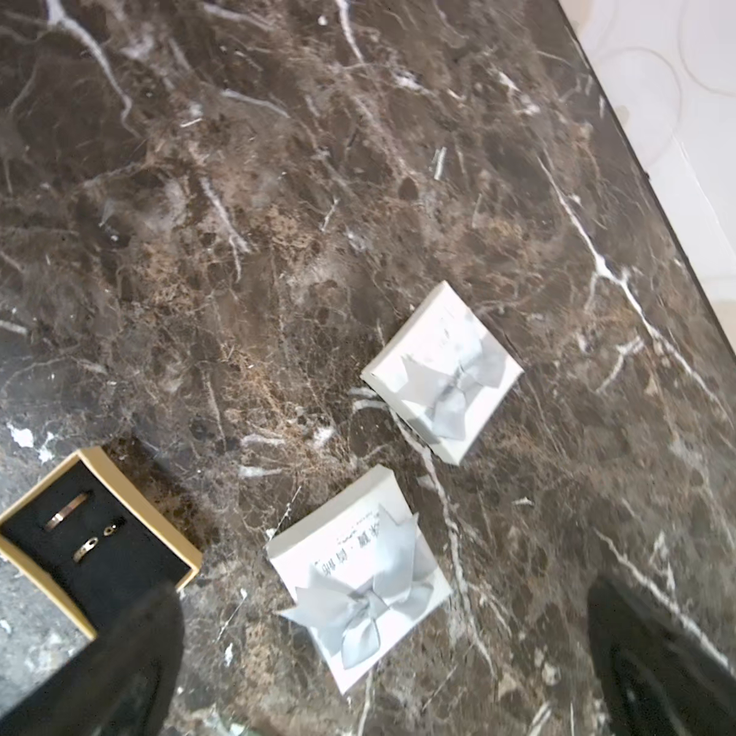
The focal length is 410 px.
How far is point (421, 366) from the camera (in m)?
0.233
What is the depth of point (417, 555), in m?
0.222
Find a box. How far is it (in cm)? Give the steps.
Location: (444, 371)
Edge pixels: (401, 328), (489, 417)
Size in the image = √((489 − 401)² + (417 − 328)²) = 125 px
Real size ≈ 7.3 cm
Depth = focal length × real size / size in the image = 410 × 7.3 / 125 = 23.9 cm
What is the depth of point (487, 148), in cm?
31.9
